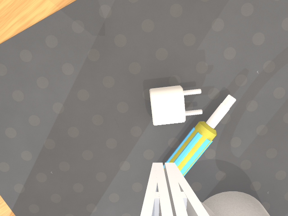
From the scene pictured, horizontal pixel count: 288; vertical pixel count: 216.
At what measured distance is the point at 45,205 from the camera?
0.264m

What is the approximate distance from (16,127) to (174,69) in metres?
0.161

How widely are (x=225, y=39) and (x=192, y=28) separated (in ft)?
0.100

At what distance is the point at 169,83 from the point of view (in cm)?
23.1

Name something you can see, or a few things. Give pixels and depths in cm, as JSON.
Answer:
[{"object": "charger", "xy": [170, 105], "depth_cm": 21.4}, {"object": "screwdriver", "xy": [199, 138], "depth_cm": 22.4}]

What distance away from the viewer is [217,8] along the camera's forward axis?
215 millimetres

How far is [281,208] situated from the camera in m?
0.265

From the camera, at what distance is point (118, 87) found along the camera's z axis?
232 mm

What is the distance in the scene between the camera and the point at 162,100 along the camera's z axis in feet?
0.698

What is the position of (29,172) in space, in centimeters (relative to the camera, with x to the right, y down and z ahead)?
(-11.7, 6.6, 25.5)

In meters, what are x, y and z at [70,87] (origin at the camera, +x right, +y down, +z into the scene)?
(-0.068, -0.019, 0.232)

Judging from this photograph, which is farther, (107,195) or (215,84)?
(107,195)

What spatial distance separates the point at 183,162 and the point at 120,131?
6.7 cm

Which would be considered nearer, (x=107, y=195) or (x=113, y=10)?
(x=113, y=10)

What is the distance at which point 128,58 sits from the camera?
22.6 centimetres

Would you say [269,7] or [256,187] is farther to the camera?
[256,187]

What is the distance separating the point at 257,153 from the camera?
0.816 feet

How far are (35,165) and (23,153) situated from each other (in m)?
0.015
